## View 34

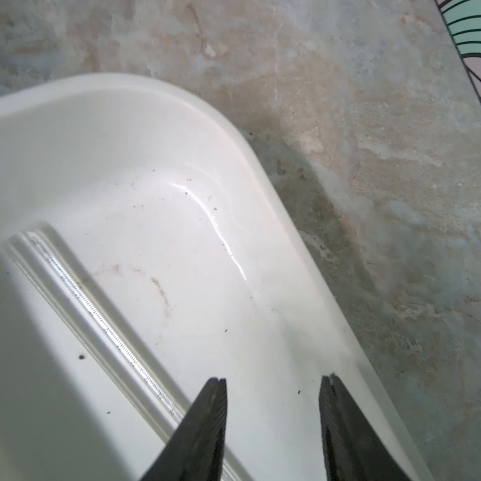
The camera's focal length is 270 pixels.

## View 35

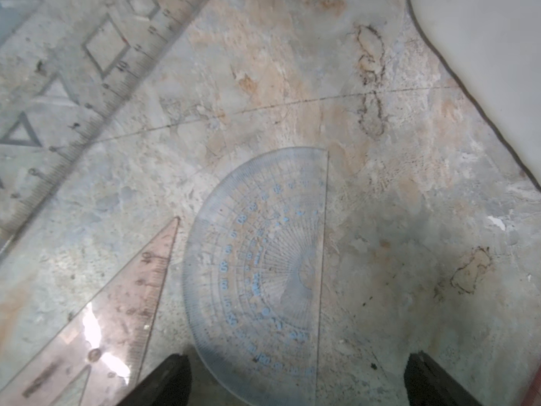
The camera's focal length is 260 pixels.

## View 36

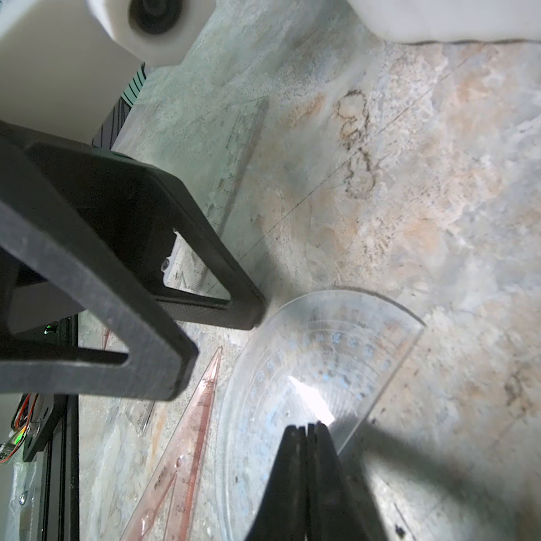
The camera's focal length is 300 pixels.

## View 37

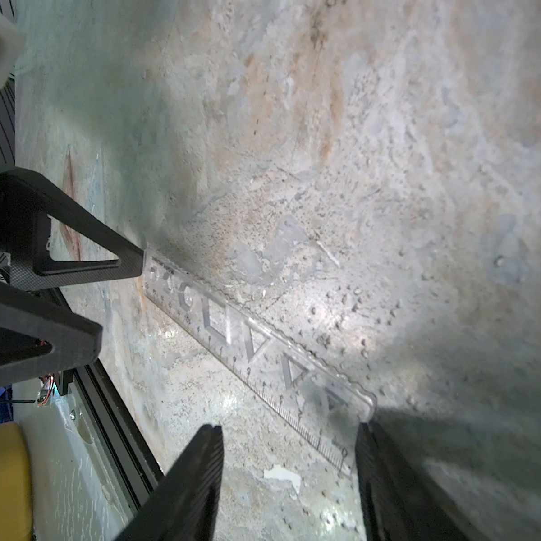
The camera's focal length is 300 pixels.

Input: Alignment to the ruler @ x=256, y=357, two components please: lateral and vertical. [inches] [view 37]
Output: Left: 0.5in, then up: 0.0in
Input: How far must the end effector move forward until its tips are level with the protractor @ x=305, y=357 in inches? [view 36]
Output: 0.9in
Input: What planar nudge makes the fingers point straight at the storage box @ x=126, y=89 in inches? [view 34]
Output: Left: 2.2in, then up: 3.5in
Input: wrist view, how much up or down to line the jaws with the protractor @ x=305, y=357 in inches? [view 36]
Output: Up: 0.4in
